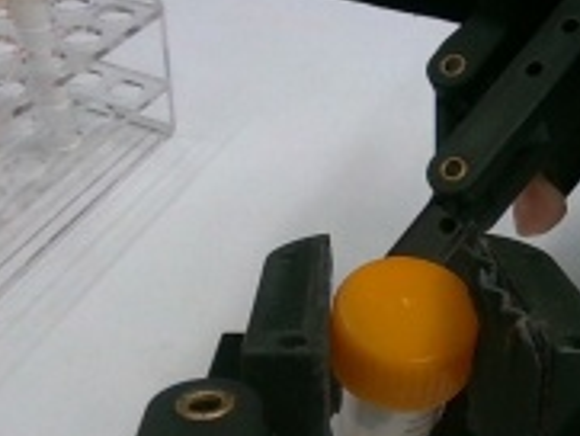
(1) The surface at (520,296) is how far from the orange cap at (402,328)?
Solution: 1.6 cm.
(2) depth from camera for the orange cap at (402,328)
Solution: 9.1 cm.
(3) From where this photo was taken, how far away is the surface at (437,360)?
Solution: 8.8 cm.
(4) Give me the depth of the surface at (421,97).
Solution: 41.3 cm.
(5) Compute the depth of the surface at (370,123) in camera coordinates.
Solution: 39.0 cm.
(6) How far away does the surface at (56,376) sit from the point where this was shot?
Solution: 25.7 cm.
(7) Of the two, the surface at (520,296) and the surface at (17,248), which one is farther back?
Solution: The surface at (17,248).
